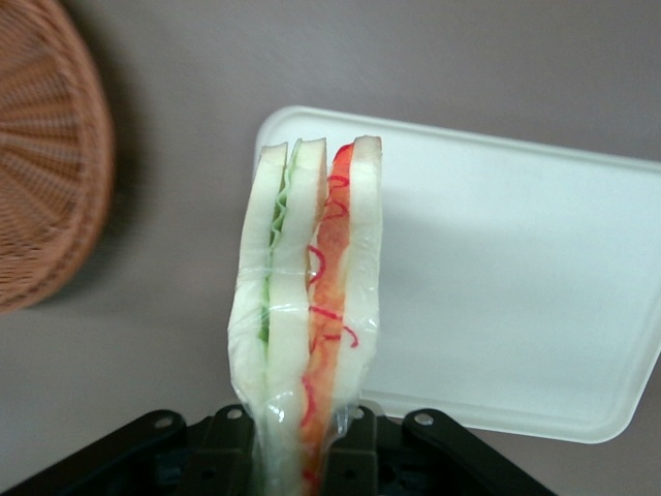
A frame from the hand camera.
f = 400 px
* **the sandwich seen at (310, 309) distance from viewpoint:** 12 centimetres.
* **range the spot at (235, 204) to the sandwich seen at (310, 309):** 24 centimetres.
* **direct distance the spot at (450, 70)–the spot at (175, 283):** 29 centimetres.
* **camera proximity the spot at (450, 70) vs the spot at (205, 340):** The spot at (450, 70).
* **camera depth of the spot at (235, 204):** 34 centimetres.
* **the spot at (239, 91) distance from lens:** 31 centimetres.
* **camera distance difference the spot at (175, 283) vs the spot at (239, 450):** 26 centimetres.
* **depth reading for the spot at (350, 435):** 11 centimetres.
